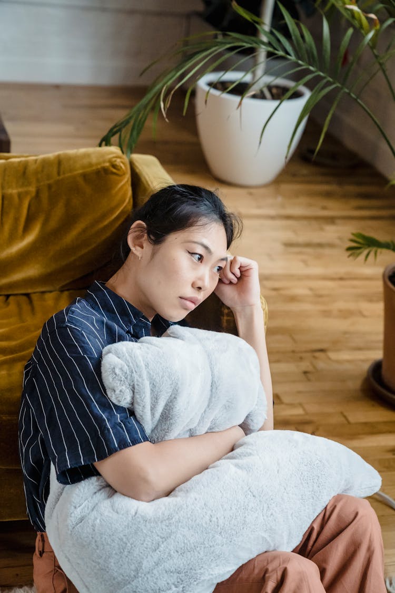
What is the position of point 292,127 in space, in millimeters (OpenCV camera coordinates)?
(507, -899, 3594)

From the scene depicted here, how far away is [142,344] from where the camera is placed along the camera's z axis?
108 centimetres

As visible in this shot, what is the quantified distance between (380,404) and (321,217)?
1483 mm

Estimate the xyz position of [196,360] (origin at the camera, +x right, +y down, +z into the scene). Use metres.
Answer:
(0.00, 0.10, 1.11)

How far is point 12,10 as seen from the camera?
15.7 feet

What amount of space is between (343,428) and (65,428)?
125 cm

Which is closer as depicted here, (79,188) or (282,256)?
(79,188)

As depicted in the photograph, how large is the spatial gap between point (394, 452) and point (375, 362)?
43 centimetres

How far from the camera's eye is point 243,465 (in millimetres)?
1090

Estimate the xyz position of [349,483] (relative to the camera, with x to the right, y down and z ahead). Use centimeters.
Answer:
(27, 34, 122)

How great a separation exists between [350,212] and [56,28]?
107 inches

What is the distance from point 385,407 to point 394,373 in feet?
0.39

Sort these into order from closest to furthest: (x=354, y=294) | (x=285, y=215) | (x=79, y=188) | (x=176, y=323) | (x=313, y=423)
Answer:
(x=176, y=323)
(x=79, y=188)
(x=313, y=423)
(x=354, y=294)
(x=285, y=215)

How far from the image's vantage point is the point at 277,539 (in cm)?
106

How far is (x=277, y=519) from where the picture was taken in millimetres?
1060

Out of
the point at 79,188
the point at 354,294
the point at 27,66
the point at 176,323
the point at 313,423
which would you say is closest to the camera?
the point at 176,323

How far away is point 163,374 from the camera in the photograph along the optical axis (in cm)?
105

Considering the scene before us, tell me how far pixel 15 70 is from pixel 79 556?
15.0ft

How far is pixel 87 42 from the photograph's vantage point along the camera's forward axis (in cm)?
501

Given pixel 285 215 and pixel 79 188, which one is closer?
pixel 79 188

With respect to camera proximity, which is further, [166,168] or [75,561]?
[166,168]

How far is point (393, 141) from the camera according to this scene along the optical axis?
3.87 metres

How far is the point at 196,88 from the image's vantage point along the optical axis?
4066 millimetres
